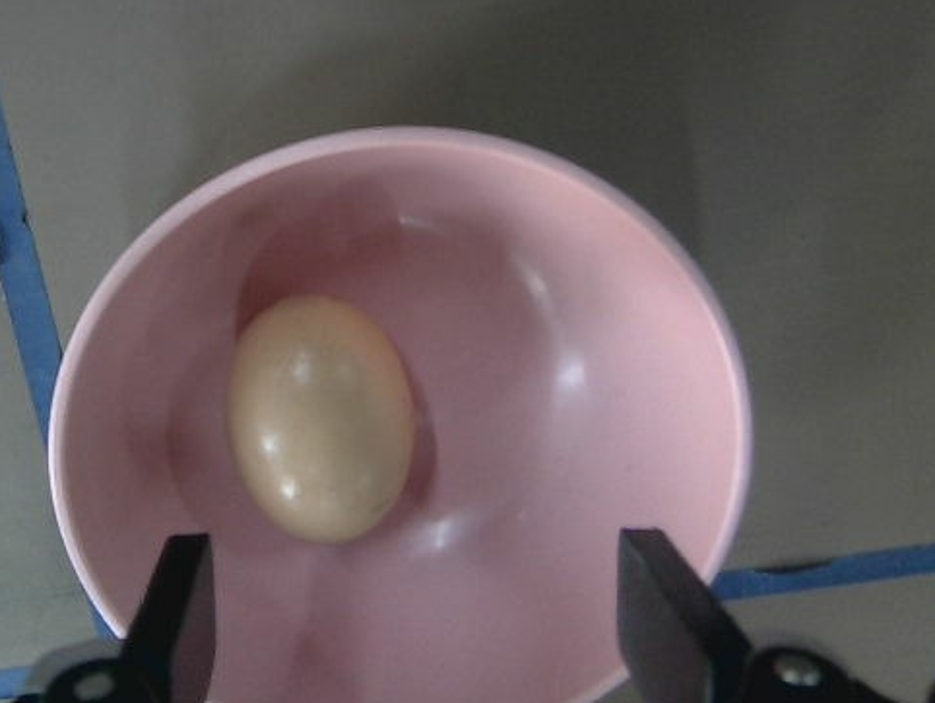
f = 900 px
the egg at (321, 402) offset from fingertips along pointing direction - 0.037 m
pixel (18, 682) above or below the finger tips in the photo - below
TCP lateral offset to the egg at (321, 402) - 0.017 m left
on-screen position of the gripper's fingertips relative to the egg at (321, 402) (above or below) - below
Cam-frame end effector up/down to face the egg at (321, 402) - up
